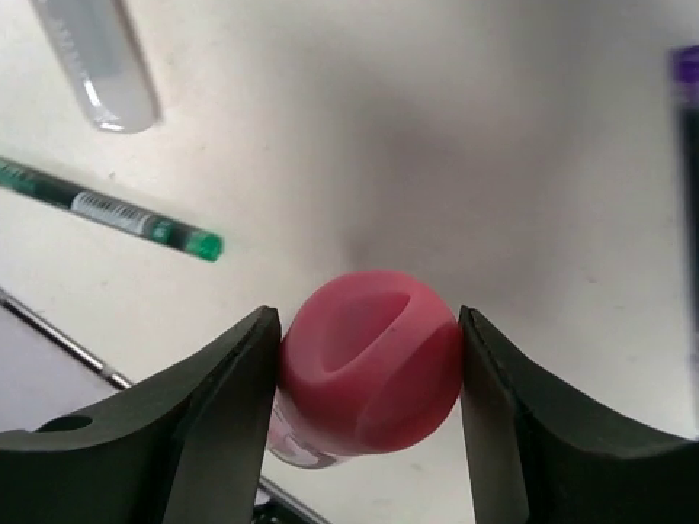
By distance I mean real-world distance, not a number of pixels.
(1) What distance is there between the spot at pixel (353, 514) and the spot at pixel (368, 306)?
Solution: 25.6 cm
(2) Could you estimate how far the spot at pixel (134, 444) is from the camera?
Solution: 6.5 cm
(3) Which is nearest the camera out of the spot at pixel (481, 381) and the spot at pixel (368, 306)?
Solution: The spot at pixel (481, 381)
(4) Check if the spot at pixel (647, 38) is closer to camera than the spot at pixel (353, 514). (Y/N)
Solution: Y
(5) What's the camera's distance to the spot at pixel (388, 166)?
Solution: 17.2 cm
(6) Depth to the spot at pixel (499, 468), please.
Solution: 8.7 cm
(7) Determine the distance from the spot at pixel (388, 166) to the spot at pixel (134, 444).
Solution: 12.3 cm
